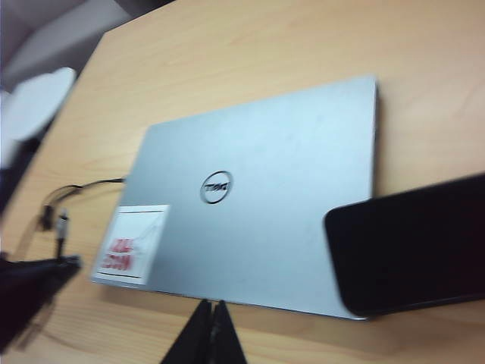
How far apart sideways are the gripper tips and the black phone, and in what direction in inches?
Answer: 4.5 inches to the right
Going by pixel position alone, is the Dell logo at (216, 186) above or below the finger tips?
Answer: above
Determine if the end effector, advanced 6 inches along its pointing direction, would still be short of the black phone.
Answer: no
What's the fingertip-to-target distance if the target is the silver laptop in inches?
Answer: ~10.3 inches
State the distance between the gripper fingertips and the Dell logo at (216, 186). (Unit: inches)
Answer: ~10.9 inches
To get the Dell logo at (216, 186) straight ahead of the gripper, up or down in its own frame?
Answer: down
